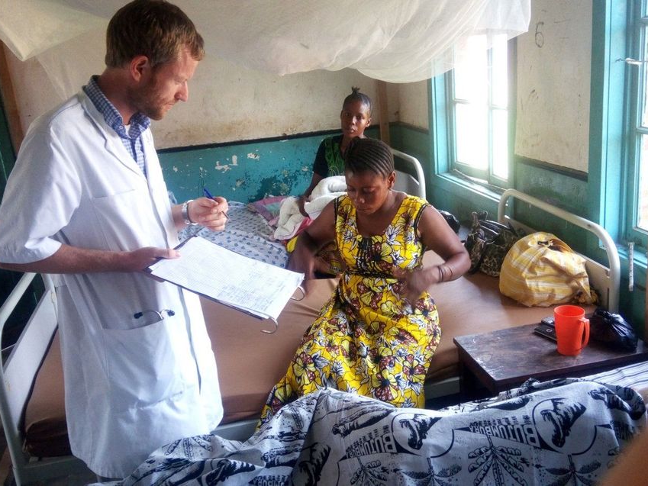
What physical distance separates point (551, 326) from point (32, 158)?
5.72ft

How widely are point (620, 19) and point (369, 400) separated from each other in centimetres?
182

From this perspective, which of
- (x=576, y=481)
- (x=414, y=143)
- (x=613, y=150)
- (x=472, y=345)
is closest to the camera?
(x=576, y=481)

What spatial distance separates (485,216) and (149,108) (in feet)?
6.96

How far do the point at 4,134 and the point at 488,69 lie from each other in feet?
10.7

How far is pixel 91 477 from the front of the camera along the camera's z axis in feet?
7.71

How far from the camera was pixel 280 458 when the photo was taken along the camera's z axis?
140 cm

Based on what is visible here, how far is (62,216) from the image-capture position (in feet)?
4.68

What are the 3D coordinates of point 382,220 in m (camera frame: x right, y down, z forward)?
(0.22, -0.08, 2.29)

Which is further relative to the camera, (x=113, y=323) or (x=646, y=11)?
(x=646, y=11)

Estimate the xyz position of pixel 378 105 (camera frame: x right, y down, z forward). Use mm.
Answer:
(440, -1119, 4901)

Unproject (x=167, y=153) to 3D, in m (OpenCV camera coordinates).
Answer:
(-1.25, -0.71, 4.76)

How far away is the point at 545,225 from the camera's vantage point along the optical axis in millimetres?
2986

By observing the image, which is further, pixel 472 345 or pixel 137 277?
pixel 472 345

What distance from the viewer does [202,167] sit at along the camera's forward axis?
486 centimetres

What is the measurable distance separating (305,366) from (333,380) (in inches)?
4.2

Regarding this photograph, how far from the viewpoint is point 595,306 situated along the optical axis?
2.50 meters

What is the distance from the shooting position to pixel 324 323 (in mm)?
2298

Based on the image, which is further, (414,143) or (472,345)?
(414,143)

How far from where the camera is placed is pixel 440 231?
222 centimetres

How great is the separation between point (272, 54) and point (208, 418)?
129 cm

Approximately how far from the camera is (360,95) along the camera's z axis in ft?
12.1

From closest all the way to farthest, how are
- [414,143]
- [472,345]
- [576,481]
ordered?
1. [576,481]
2. [472,345]
3. [414,143]
